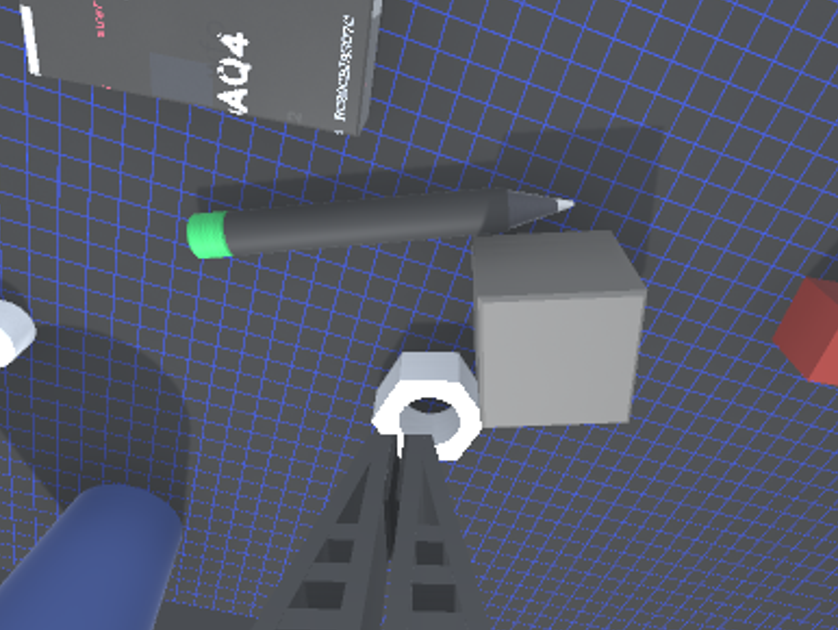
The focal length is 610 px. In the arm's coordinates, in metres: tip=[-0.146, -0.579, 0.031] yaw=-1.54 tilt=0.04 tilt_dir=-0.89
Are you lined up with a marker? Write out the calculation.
Marker: at (365, 222)
Spot straight below the gripper: (421, 235)
Error right in the picture ≈ -0.018 m
Error up in the picture ≈ 0.005 m
Picture right, in the arm's axes = (cos(yaw), sin(yaw)) = (cos(-1.54), sin(-1.54)) = (0.031, -1.000)
Picture up, in the arm's axes = (-sin(yaw), cos(yaw)) = (1.000, 0.031)
Move = error right × picture right + error up × picture up = -0.018 × (0.031, -1.000) + 0.005 × (1.000, 0.031) = (0.004, 0.018) m
Goal = tip + move = (-0.146, -0.579) + (0.004, 0.018) = (-0.142, -0.561) m
Length of the move = √(0.004² + 0.018²) = 0.018 m
Lined up (within 0.02 m)? 0.018 < 0.02, so yes
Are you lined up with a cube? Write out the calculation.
Cube: at (554, 329)
Spot straight below the gripper: (421, 235)
Error right in the picture ≈ 0.041 m
Error up in the picture ≈ -0.015 m
Picture right, in the arm's axes = (cos(yaw), sin(yaw)) = (cos(-1.54), sin(-1.54)) = (0.031, -1.000)
Picture up, in the arm's axes = (-sin(yaw), cos(yaw)) = (1.000, 0.031)
Move = error right × picture right + error up × picture up = 0.041 × (0.031, -1.000) + (-0.015) × (1.000, 0.031) = (-0.014, -0.041) m
Goal = tip + move = (-0.146, -0.579) + (-0.014, -0.041) = (-0.160, -0.620) m
Length of the move = √((-0.014)² + (-0.041)²) = 0.043 m
Lined up (within 0.02 m)? 0.043 ≥ 0.02, so no
